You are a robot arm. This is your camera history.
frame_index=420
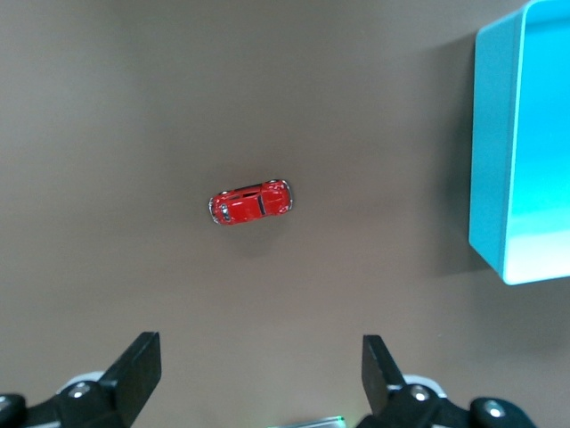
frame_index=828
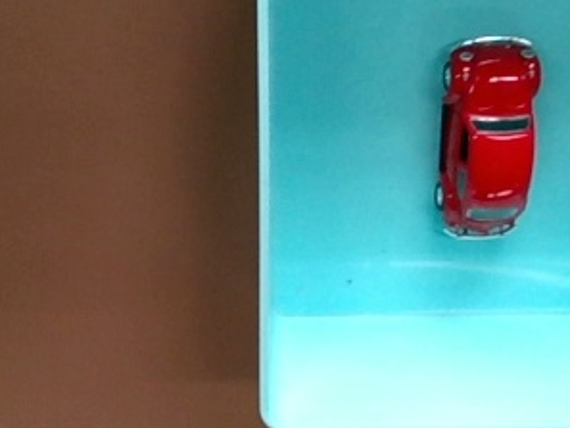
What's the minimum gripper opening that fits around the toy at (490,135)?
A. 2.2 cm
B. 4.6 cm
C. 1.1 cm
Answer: B.
